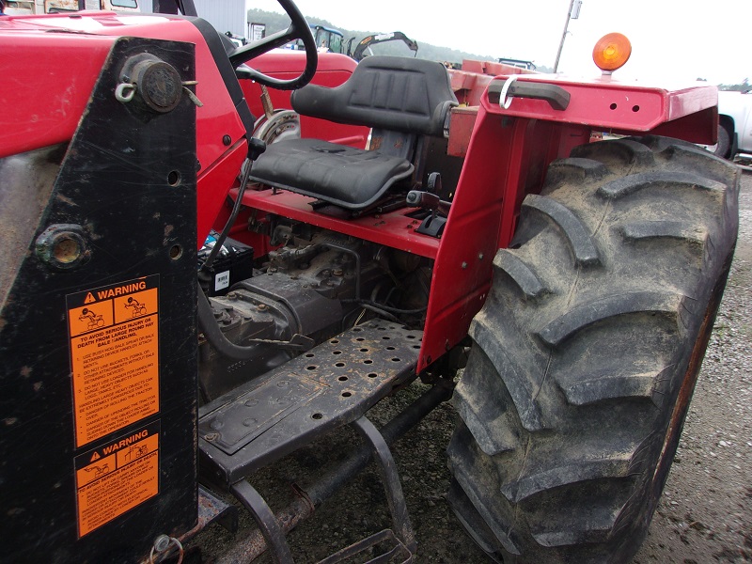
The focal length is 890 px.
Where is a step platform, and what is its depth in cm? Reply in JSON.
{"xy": [304, 399], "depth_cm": 199.8}
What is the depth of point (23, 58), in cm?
143.7
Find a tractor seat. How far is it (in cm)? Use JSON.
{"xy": [374, 107], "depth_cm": 280.5}
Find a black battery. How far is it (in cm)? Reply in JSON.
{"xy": [225, 265], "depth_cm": 253.4}
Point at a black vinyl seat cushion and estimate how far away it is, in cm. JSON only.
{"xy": [329, 171], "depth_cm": 239.4}
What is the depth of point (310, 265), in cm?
256.1
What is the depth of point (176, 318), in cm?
161.1
